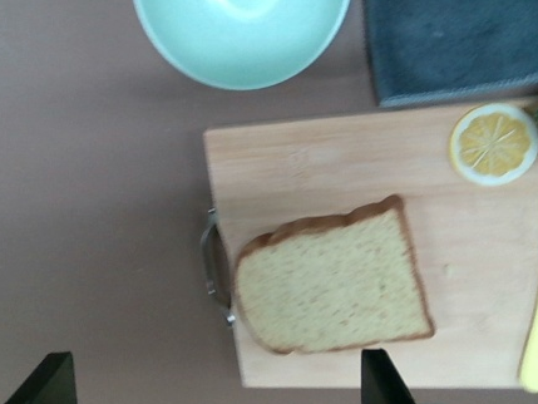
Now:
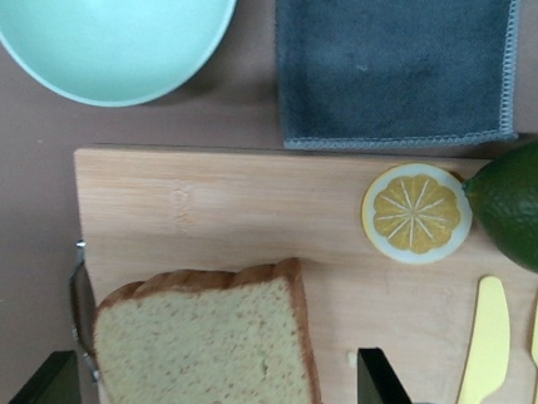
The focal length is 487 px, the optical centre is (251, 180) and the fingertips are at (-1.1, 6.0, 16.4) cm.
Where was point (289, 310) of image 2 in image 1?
[399, 236]
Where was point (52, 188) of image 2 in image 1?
[181, 168]
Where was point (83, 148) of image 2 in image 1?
[210, 129]
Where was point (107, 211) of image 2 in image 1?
[235, 178]
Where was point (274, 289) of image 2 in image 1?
[386, 220]
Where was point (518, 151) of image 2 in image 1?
out of view
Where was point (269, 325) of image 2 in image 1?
[383, 250]
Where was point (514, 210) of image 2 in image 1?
out of view
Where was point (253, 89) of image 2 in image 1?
[350, 63]
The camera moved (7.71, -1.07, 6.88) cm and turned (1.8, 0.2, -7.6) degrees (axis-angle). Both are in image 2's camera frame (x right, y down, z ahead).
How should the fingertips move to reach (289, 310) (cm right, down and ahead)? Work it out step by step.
Same point in image 1: (399, 236)
Lens distortion: small
With the camera's turn undone = (399, 236) rotated by (-1.8, -0.2, 7.6) degrees = (388, 271)
Disparity in x = 388 − 289 = 99 px
Pixels from centre = 388 − 251 = 137 px
Depth = (focal length × move right − pixels from centre × move ahead) / disparity = (487 × 7.71 − 137 × 6.88) / 99 = (3754.77 − 942.56) / 99 = 2812.21 / 99 = 28.4 cm
Right of the camera = (x − centre x) × depth / focal length = (289 − 251) × 28.4 / 487 = 2.2 cm
Down from the camera = (y − centre y) × depth / focal length = (310 − 180) × 28.4 / 487 = 7.6 cm
From the fingertips = (right, down, depth) − fingertips = (2.2, 7.6, 28.4) − (-1.1, 6.0, 16.4) = (3.3, 1.6, 12.0) cm
Between the fingers? no
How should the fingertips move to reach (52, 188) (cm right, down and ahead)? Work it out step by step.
Same point in image 1: (181, 168)
Lens distortion: small
With the camera's turn undone = (181, 168) rotated by (-1.8, -0.2, 7.6) degrees = (180, 174)
Disparity in x = 180 − 52 = 128 px
Pixels from centre = 180 − 251 = -71 px
Depth = (focal length × move right − pixels from centre × move ahead) / disparity = (487 × 7.71 − (-71) × 6.88) / 128 = (3754.77 − (-488.48)) / 128 = 4243.25 / 128 = 33.2 cm
Right of the camera = (x − centre x) × depth / focal length = (52 − 251) × 33.2 / 487 = -13.6 cm
Down from the camera = (y − centre y) × depth / focal length = (188 − 180) × 33.2 / 487 = 0.5 cm
From the fingertips = (right, down, depth) − fingertips = (-13.6, 0.5, 33.2) − (-1.1, 6.0, 16.4) = (-12.5, -5.5, 16.8) cm
Between the fingers? no
